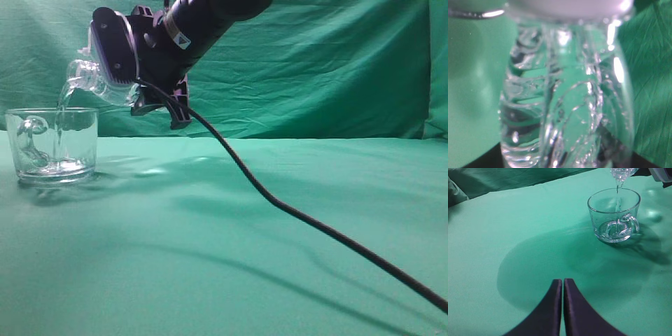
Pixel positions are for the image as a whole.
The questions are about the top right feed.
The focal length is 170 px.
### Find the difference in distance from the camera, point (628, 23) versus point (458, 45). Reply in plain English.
Point (628, 23) is farther from the camera than point (458, 45) by 37 cm.

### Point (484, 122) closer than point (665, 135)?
Yes.

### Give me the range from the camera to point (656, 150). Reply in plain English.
The distance between the lens and point (656, 150) is 36 cm.

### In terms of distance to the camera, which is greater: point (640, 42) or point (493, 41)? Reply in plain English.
Of point (640, 42) and point (493, 41), the more remote from the camera is point (640, 42).

